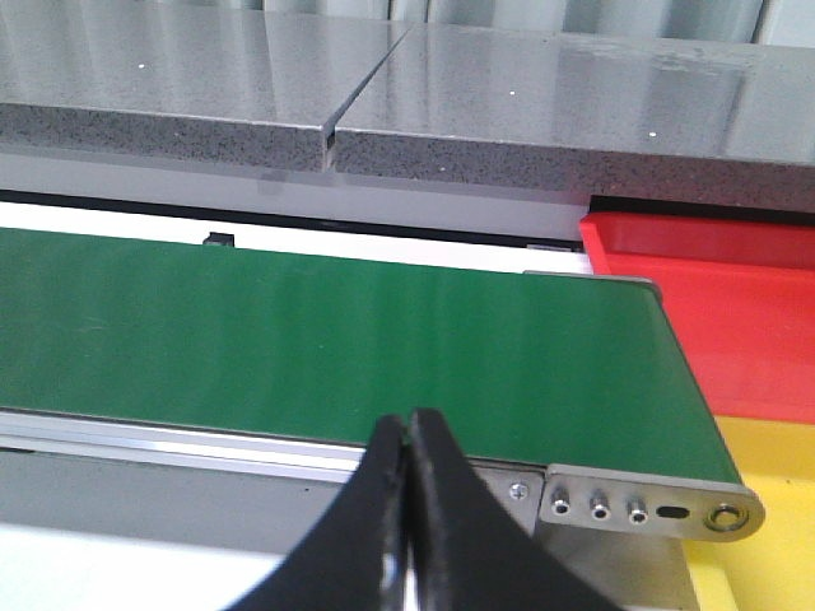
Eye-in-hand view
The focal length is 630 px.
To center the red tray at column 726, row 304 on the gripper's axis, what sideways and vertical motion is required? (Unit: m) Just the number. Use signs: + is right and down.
+0.239, +0.107
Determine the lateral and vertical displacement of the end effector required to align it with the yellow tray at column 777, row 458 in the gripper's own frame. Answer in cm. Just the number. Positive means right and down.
+18.9, +12.5
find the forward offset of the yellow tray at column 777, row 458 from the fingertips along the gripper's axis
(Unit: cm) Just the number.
17.9
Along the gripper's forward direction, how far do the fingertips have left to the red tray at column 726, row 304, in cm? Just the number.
34.9
